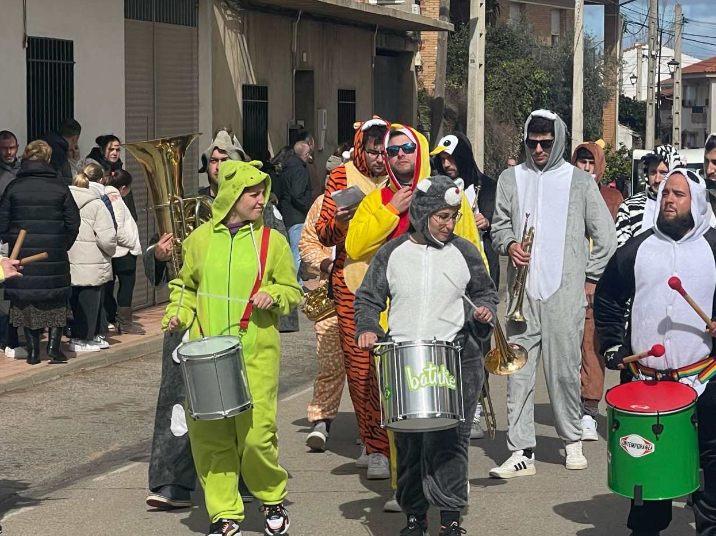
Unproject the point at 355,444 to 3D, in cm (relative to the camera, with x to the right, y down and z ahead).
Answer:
(-2, 114, 1039)

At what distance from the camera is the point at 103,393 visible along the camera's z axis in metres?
12.8

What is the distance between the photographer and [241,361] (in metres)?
7.26

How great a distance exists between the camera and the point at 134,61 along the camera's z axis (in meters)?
19.6

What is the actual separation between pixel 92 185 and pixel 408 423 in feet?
25.7

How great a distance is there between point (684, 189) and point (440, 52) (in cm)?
2676

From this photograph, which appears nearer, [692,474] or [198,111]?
[692,474]

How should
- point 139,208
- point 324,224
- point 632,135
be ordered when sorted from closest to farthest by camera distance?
point 324,224 < point 139,208 < point 632,135

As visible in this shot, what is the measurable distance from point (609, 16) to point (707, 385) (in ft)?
219

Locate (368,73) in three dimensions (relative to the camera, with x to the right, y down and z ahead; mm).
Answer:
(207, -3641, 30230)

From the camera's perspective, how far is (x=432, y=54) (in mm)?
44985

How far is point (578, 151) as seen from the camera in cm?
1421

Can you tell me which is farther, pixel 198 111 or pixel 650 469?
pixel 198 111

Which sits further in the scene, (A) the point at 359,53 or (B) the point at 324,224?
(A) the point at 359,53

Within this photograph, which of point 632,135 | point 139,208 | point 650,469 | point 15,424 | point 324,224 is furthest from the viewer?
point 632,135

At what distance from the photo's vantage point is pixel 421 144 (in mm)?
8693

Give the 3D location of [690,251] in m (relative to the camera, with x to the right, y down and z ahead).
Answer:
(1.50, -0.08, 7.21)

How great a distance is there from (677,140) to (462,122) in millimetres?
20604

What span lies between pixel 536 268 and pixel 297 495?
1.92 m

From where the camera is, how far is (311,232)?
31.1 feet

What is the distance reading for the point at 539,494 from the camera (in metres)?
8.68

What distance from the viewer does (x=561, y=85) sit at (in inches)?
2294

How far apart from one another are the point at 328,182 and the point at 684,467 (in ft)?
10.7
